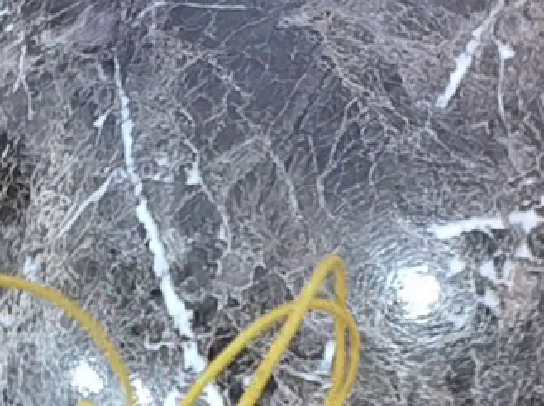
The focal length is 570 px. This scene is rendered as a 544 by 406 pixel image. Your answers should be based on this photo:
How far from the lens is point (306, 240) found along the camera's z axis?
7.75 inches

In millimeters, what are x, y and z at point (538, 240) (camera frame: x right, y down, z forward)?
(87, 10, 172)

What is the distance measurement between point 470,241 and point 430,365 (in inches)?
1.69

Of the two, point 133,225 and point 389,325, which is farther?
point 133,225

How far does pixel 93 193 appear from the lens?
0.241 metres

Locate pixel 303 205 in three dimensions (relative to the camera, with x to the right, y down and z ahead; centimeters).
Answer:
(1.1, 0.1, 20.5)

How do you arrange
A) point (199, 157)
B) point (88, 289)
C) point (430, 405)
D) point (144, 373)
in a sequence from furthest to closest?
1. point (199, 157)
2. point (88, 289)
3. point (144, 373)
4. point (430, 405)

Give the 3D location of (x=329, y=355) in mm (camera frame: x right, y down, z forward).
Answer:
(19, 47, 172)

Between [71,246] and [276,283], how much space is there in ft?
0.307

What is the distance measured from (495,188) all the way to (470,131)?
2.7 cm

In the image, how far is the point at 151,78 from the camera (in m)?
0.274

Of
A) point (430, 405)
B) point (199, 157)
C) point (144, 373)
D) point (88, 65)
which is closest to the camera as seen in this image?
point (430, 405)

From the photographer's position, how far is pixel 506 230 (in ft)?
0.582

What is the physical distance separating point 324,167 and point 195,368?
87mm

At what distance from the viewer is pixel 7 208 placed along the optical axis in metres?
0.255

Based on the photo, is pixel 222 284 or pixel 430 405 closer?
pixel 430 405

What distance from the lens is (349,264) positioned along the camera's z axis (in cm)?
18.7

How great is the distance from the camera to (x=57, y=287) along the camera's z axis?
0.713 ft

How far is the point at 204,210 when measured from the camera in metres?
0.217

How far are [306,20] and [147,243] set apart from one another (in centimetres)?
13.0

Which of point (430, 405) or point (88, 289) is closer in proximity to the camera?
point (430, 405)

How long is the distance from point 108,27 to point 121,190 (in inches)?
5.13

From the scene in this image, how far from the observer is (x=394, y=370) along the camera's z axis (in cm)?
16.3
